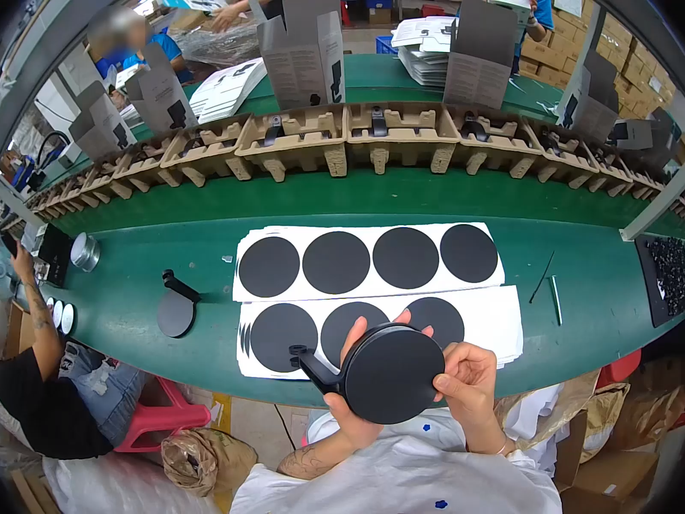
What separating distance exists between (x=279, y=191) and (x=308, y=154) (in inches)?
4.14

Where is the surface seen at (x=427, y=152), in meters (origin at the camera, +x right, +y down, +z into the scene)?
(0.180, -0.220, 0.500)

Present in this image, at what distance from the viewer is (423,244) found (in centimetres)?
36.9

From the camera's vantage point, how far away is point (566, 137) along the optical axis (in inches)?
17.54

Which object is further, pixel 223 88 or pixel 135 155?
pixel 223 88

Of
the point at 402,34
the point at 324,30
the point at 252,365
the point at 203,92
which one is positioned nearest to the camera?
the point at 252,365

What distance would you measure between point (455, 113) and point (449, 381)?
0.54 metres

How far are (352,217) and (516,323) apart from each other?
1.131ft

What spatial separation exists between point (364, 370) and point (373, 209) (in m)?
0.36

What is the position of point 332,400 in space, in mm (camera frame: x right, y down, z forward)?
(-8, 116, 190)

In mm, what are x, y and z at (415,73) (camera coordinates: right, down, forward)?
(245, -608, 692)

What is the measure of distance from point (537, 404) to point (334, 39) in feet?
3.79

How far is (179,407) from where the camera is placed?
0.83 metres

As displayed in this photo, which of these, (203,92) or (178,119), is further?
(203,92)

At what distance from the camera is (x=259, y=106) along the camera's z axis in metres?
0.82

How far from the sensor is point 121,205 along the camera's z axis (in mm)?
615

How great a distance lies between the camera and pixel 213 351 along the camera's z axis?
15.61 inches

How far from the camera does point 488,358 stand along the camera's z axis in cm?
23.3

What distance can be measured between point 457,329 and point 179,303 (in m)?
0.49

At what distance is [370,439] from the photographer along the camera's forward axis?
22.0cm

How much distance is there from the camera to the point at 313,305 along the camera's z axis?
1.152ft

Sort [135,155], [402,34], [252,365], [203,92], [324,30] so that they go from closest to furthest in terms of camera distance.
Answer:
1. [252,365]
2. [324,30]
3. [135,155]
4. [402,34]
5. [203,92]

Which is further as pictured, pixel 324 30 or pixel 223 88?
pixel 223 88
